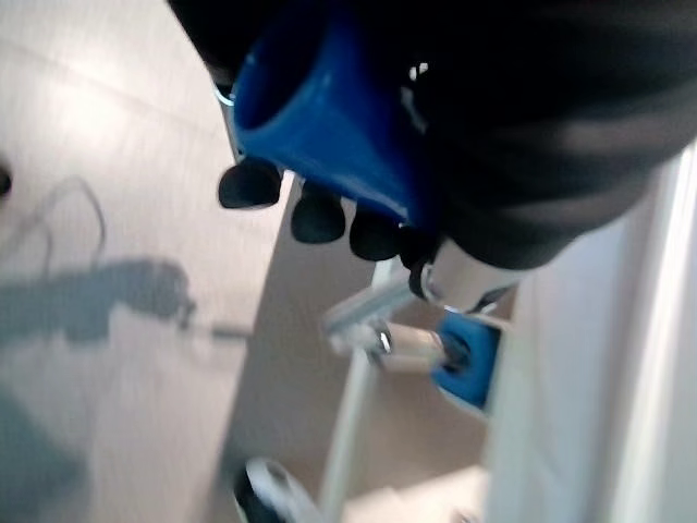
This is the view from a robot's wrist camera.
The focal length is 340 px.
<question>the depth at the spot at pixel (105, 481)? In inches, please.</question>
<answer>about 17 in</answer>
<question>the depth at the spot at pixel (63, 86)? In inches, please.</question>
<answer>about 14 in</answer>
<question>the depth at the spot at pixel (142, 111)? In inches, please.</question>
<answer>about 16 in</answer>
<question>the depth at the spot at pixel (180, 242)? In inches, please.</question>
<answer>about 17 in</answer>
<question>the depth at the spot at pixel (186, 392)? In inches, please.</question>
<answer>about 19 in</answer>
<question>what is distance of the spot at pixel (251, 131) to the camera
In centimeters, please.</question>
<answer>about 6 cm</answer>
